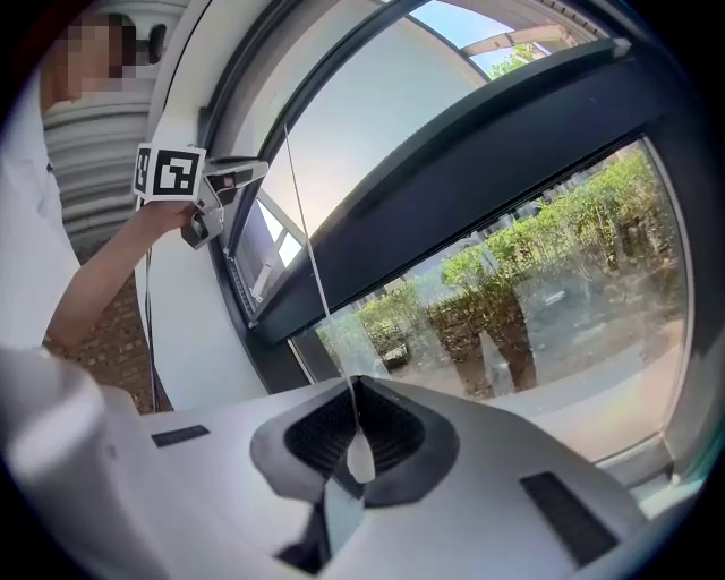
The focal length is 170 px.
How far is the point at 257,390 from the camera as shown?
40.6 centimetres

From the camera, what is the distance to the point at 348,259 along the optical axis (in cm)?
19.9

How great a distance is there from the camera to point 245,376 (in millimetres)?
400

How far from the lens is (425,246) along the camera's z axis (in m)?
0.152

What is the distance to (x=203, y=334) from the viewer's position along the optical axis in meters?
0.359

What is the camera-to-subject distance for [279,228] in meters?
0.631

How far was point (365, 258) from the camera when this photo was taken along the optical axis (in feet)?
0.615

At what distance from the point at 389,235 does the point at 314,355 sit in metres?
0.487

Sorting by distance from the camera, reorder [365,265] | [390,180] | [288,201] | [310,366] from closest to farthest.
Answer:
[390,180], [365,265], [310,366], [288,201]

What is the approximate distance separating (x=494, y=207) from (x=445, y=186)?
4.4cm

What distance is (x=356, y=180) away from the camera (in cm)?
48.3

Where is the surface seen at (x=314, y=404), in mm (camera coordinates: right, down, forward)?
(-22, 52, 69)

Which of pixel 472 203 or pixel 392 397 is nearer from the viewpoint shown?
pixel 392 397

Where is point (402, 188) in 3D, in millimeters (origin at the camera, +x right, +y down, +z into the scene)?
(37, -95, 140)

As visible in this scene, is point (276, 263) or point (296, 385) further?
point (276, 263)

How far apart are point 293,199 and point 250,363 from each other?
0.581m

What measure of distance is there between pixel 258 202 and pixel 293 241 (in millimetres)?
236
